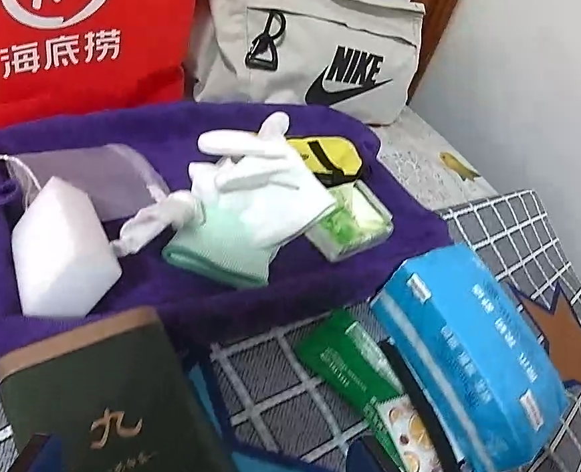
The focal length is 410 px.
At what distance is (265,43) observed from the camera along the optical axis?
1.224ft

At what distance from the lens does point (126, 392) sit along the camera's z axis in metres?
0.14

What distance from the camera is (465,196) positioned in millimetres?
491

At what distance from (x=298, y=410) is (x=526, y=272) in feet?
1.17

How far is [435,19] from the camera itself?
2.149 feet

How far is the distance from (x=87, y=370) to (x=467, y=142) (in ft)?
2.45

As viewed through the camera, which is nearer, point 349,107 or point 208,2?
point 208,2

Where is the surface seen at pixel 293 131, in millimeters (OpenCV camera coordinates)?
(6, -106, 406)

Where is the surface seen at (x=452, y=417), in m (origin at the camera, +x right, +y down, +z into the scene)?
(0.118, 0.116, 0.250)

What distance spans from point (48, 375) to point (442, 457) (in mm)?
241

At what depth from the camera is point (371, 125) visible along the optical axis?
533mm

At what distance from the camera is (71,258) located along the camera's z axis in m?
0.18

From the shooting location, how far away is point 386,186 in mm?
371

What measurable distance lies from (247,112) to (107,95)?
0.13 m

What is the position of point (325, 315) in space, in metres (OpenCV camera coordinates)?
(0.025, 0.054, 0.281)

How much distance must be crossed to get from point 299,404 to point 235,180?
155 mm

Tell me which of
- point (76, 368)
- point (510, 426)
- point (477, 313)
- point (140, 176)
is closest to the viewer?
point (76, 368)

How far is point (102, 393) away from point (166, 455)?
0.04 meters

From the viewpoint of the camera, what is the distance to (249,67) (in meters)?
0.37

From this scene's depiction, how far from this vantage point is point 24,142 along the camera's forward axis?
0.27m

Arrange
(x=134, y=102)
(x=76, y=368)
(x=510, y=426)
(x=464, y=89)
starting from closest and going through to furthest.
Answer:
(x=76, y=368), (x=510, y=426), (x=134, y=102), (x=464, y=89)

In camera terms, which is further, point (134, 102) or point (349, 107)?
point (349, 107)

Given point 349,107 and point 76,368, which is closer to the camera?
point 76,368
